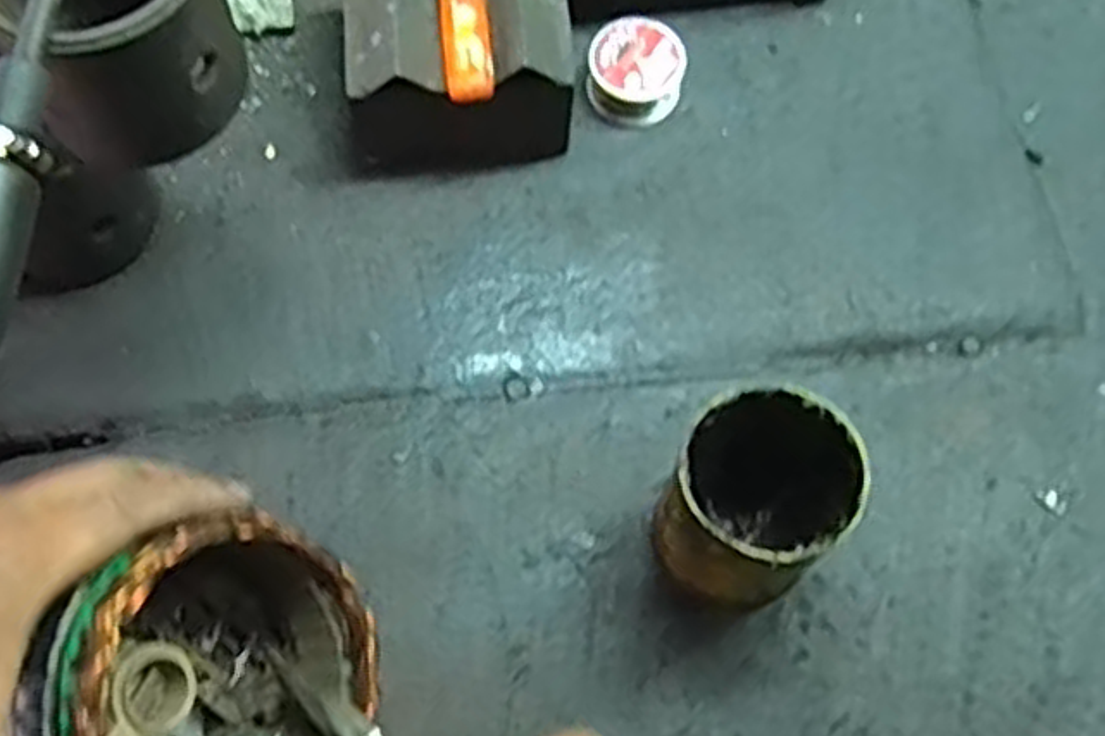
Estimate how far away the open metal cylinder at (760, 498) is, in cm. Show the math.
Endpoints: (757, 385), (757, 609)
Real span: about 10.0 cm
Apparent span = 609 - 385 = 224 px
Focal length: about 1080 px
Distance from the camera = focal length * real span / apparent span = 1080 * 10.0 / 224 = 48.2 cm
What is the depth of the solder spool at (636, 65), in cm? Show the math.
Endpoints: (636, 16), (636, 127)
Real span: about 6.5 cm
Apparent span = 127 - 16 = 111 px
Distance from the camera = focal length * real span / apparent span = 1080 * 6.5 / 111 = 63.2 cm
